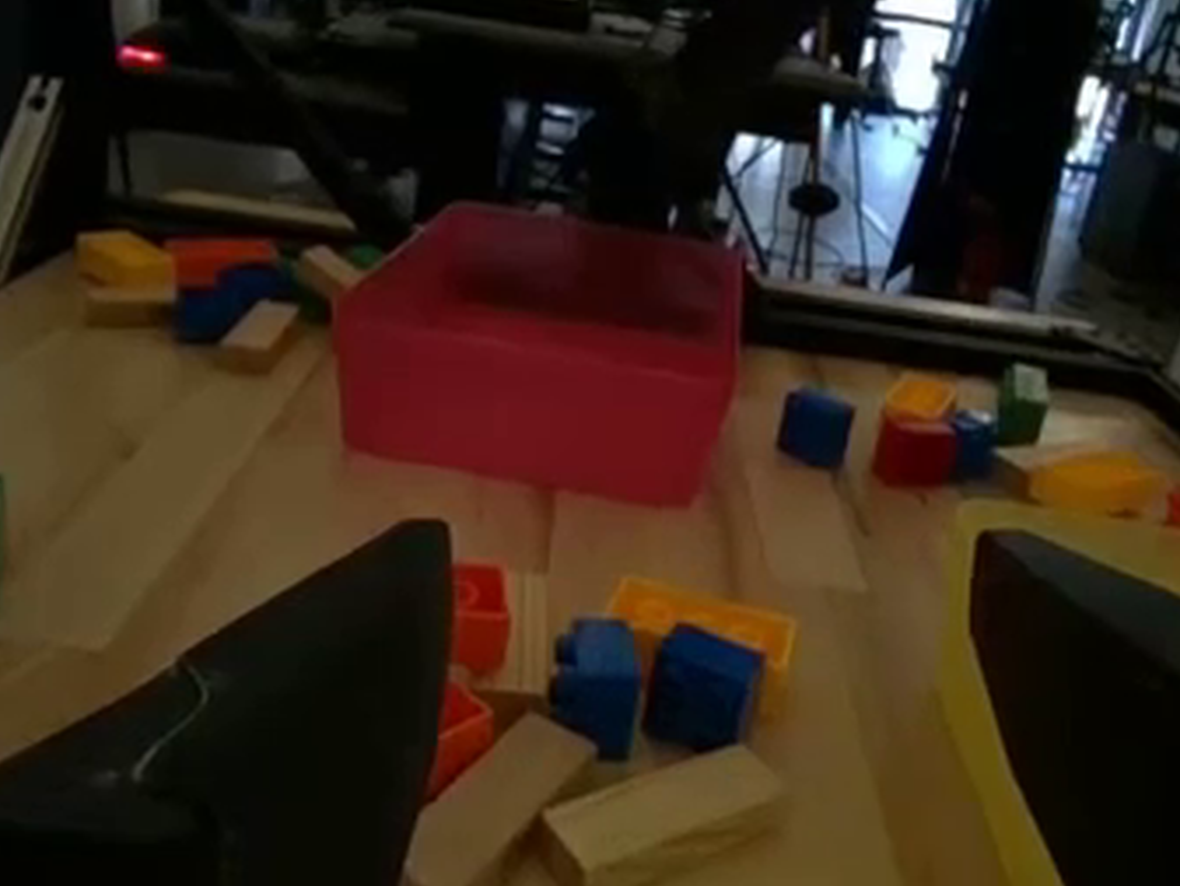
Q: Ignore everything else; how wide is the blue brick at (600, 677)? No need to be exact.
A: approximately 3 cm
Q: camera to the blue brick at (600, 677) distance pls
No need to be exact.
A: approximately 34 cm
